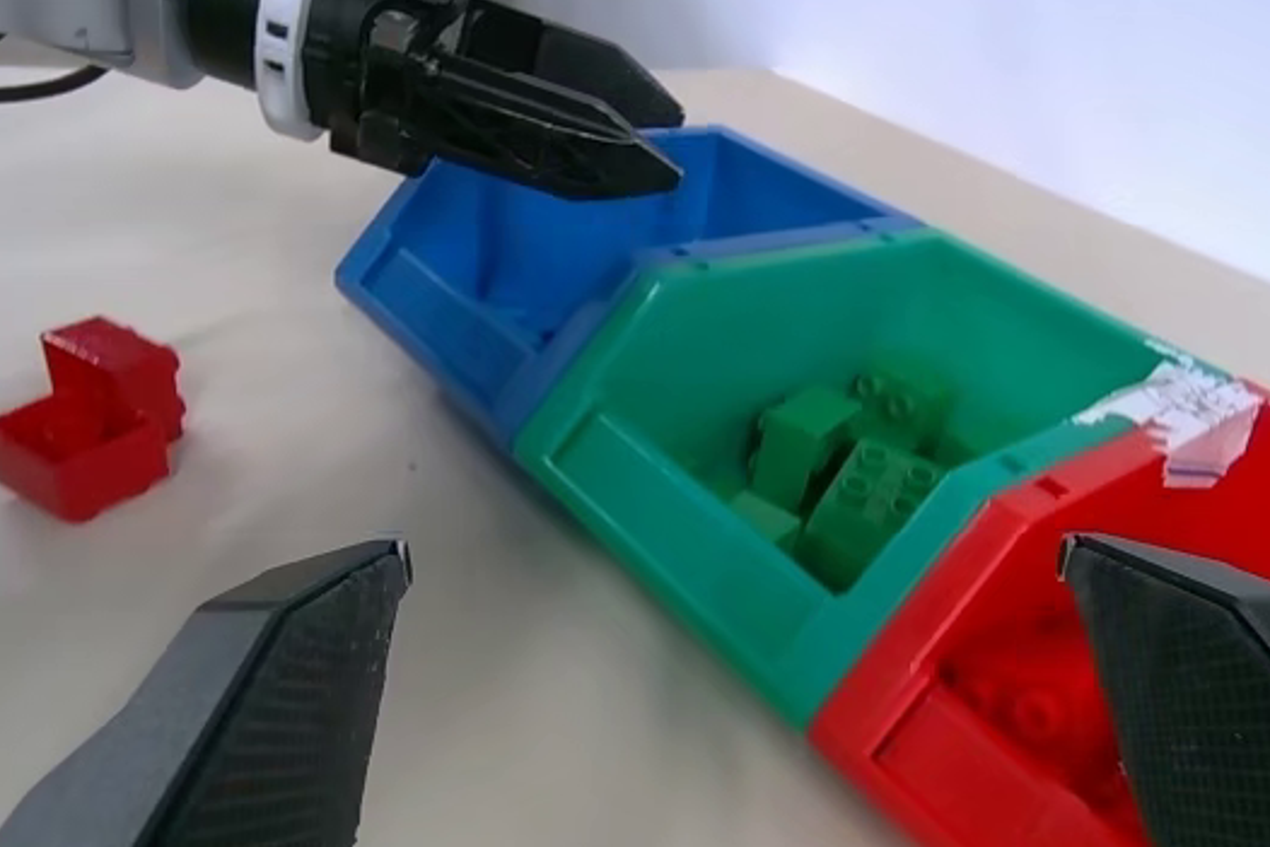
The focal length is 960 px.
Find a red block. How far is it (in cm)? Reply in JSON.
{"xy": [71, 457], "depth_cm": 25.6}
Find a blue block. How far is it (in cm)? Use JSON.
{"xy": [491, 276], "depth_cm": 36.6}
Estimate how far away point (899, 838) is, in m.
0.218
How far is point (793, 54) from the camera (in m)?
0.901
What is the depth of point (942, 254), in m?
0.343
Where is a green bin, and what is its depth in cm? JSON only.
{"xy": [636, 440], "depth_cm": 25.7}
